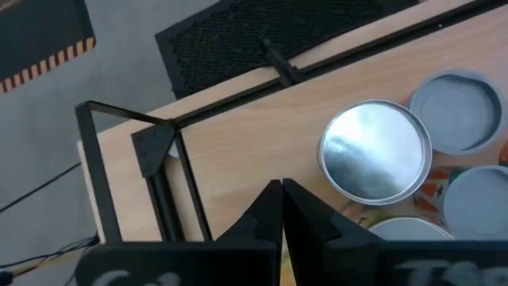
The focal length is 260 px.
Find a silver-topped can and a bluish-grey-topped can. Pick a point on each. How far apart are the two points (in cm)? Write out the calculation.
Silver-topped can: pixel (375, 149), depth ≈ 16.6 cm
Bluish-grey-topped can: pixel (457, 100), depth ≈ 19.8 cm
Gap in the image plane ≈ 8.8 cm
Depth gap = 19.8 - 16.6 = 3.2 cm
Total distance = √(gap in the image plane² + depth gap²) = √(8.8² + 3.2²) = 9.4 cm
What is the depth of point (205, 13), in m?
0.646
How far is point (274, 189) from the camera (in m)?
0.093
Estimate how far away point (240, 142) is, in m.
0.286
